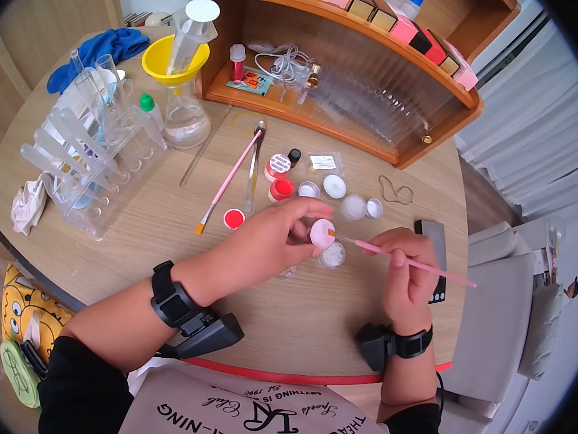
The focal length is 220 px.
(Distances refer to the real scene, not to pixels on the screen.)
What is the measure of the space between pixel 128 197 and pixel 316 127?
28.1cm

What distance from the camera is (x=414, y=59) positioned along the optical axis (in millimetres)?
159

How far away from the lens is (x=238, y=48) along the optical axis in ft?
0.777

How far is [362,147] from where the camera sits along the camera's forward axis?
324mm

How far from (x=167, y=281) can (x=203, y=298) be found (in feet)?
0.116

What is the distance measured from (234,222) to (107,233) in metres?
0.170

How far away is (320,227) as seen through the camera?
250mm

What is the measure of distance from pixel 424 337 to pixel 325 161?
0.274 m

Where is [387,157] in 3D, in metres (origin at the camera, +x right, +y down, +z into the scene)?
(0.165, -0.098, 0.336)

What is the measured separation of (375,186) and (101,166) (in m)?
0.362

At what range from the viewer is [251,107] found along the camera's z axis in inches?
11.97

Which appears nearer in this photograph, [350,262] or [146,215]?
[146,215]

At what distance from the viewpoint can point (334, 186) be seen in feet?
0.986

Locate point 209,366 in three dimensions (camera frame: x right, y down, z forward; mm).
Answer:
(-91, 178, 207)

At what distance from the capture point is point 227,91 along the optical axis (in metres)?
0.293

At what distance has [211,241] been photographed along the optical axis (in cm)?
24.7

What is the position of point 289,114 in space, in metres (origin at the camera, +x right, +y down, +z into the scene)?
(0.003, -0.149, 0.299)

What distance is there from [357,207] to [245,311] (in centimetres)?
19.5

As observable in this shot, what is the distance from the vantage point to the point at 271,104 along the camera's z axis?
0.989 ft
